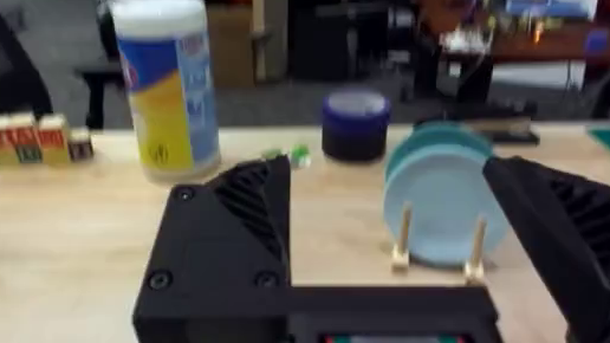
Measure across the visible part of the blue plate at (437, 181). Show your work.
Physical size ≈ 12.4 cm
Opposite edges: (425, 146), (458, 265)
Size in pixels = √((458 - 425)² + (265 - 146)²) = 123 px
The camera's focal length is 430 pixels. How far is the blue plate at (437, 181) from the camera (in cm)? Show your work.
Depth = focal length × physical size / size in pixels = 430 × 12.4 / 123 = 43.3 cm
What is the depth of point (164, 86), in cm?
50.6
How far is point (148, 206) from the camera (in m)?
0.526
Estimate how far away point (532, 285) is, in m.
0.408
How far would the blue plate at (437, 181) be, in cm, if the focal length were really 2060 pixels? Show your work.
Depth = focal length × physical size / size in pixels = 2060 × 12.4 / 123 = 207.7 cm
